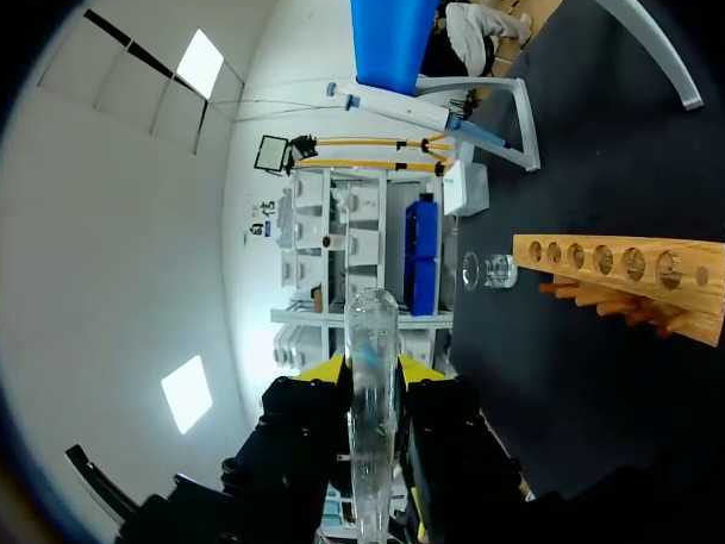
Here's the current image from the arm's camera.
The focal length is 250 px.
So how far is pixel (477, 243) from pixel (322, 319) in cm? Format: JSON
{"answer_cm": 154.2}
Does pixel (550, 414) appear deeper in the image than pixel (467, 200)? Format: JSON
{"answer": false}
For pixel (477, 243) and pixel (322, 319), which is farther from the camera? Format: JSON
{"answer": "pixel (322, 319)"}
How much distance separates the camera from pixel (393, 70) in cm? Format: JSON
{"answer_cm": 19.7}
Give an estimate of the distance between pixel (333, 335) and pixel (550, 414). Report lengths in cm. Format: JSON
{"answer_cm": 217.7}
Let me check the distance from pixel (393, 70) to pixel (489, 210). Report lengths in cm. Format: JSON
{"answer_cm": 36.8}
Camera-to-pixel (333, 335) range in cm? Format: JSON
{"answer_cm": 230.3}
